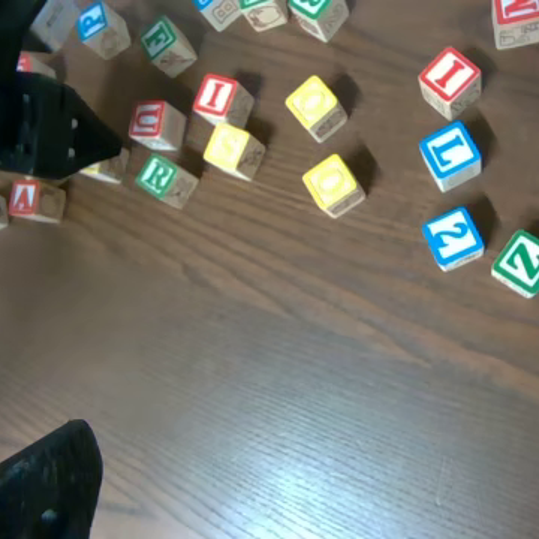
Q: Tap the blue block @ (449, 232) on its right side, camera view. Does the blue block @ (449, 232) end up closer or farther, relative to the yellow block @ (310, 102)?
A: closer
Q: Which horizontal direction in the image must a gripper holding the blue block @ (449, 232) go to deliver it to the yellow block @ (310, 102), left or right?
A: left
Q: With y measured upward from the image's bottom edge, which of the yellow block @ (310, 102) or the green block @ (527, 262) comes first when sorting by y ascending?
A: the green block
